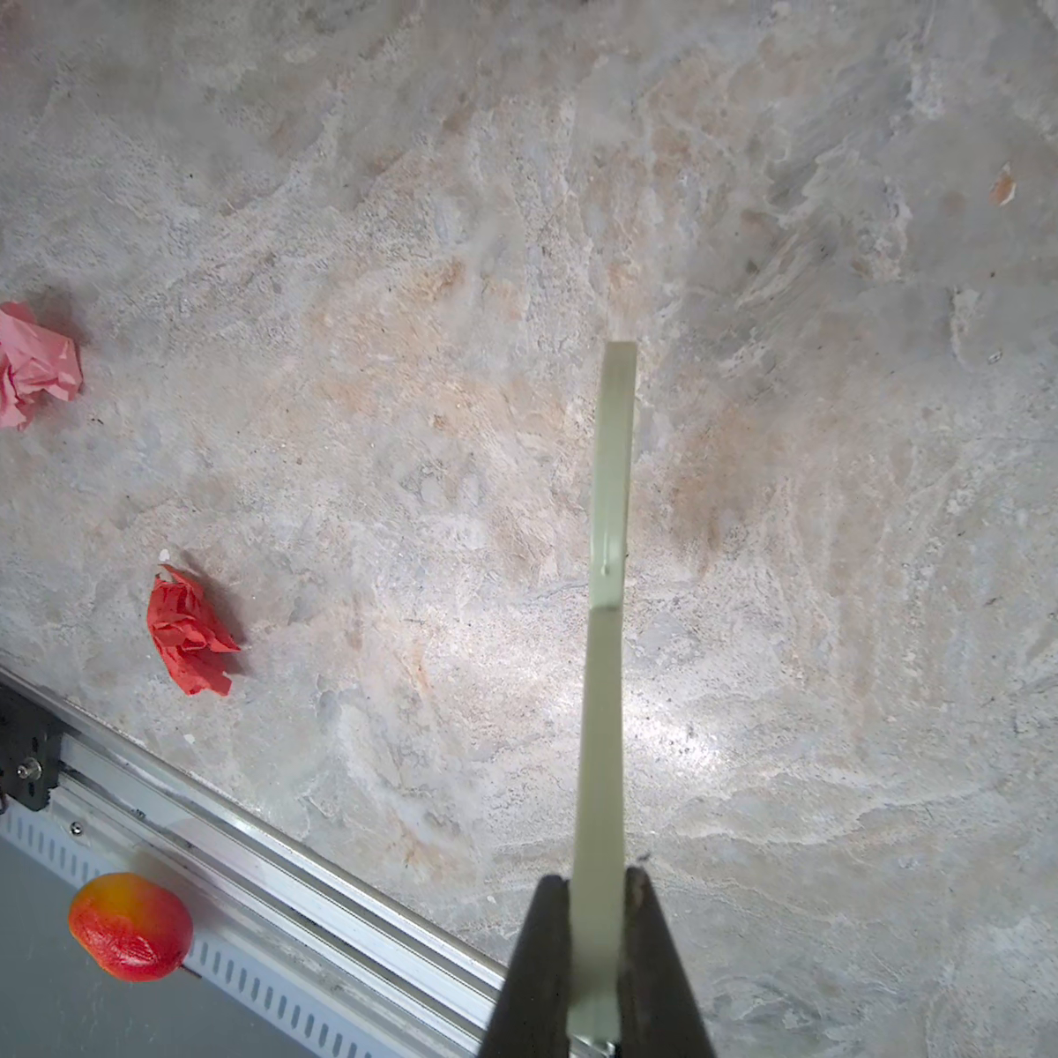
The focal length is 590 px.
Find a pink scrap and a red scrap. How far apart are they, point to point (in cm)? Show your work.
Pink scrap: pixel (29, 362), depth ~ 33.9 cm
Red scrap: pixel (188, 631), depth ~ 33.4 cm
Difference across the image ~ 17.2 cm
Depth difference = 33.9 - 33.4 = 0.5 cm
Total distance = sqrt(difference across the image**2 + depth difference**2) = sqrt(17.2**2 + 0.5**2) = 17.2 cm
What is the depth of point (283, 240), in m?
0.300
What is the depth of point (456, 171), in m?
0.269
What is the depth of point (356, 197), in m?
0.285
